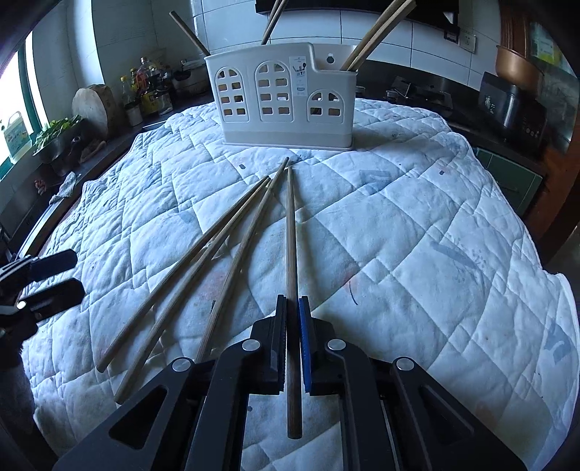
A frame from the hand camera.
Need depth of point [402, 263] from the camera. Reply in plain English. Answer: 15.3 centimeters from the camera.
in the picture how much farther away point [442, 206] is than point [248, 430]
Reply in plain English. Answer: It's 10.0 centimeters deeper.
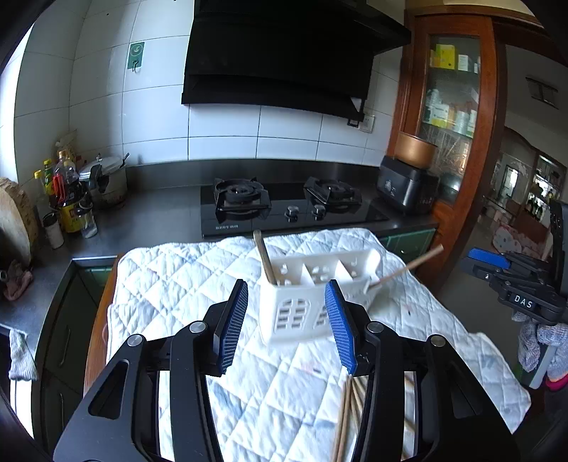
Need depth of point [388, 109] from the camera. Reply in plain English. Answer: 111.0 centimeters from the camera.
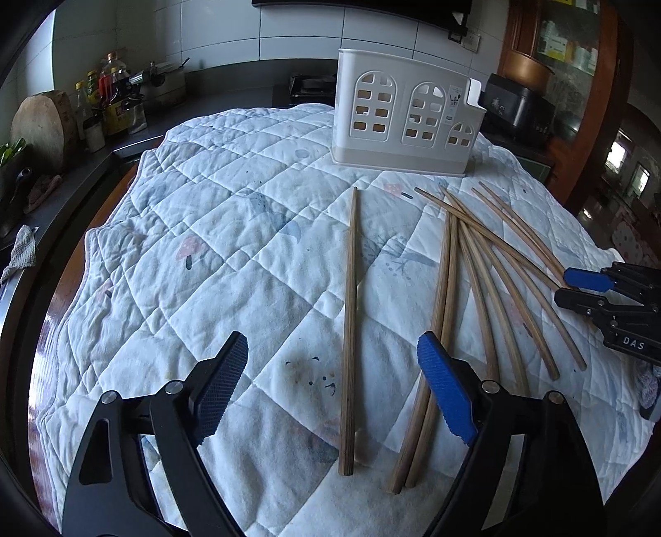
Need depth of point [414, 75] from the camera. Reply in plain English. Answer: 20.3 centimeters from the camera.
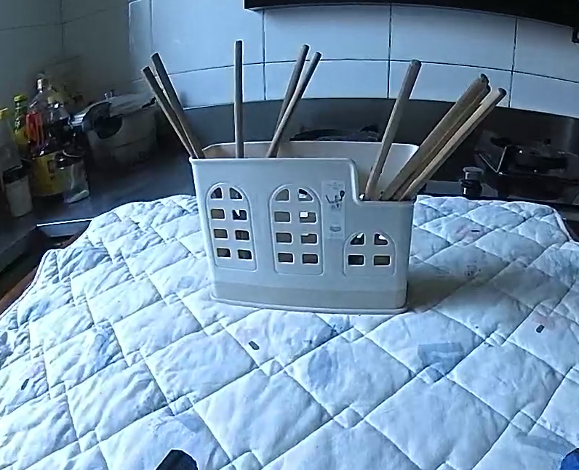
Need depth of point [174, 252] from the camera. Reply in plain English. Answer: 55.6 centimeters from the camera.
